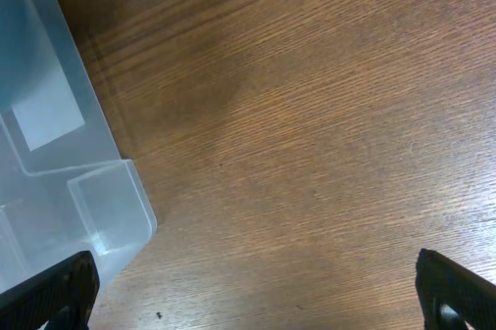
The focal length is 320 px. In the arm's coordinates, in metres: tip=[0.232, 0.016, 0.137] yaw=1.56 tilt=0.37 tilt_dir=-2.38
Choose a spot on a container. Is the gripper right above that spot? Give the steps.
Container: at (21, 145)
Going straight down, the gripper lands at: (303, 167)
Offset right in the image ≈ -0.266 m
Offset up in the image ≈ 0.005 m
Image right, in the arm's axes = (cos(yaw), sin(yaw)) = (cos(1.56), sin(1.56)) = (0.011, 1.000)
Image up, in the arm's axes = (-sin(yaw), cos(yaw)) = (-1.000, 0.011)
Move = offset right × image right + offset up × image up = -0.266 × (0.011, 1.000) + 0.005 × (-1.000, 0.011) = (-0.008, -0.266) m
New position = tip + move = (0.232, 0.016) + (-0.008, -0.266) = (0.224, -0.250) m
Distance to move = √((-0.008)² + (-0.266)²) = 0.266 m
Lined up (within 0.02 m)? 0.266 ≥ 0.02, so no
